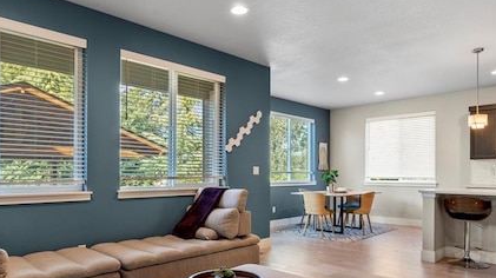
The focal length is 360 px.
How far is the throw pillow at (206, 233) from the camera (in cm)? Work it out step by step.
Edge pixels: (195, 232), (219, 236)
Actual span ~ 26.6 cm
Span in pixels = sqrt((219 - 195)**2 + (236 - 232)**2) = 24 px
Distance from the camera = focal length * actual span / span in pixels = 360 * 26.6 / 24 = 399.0 cm
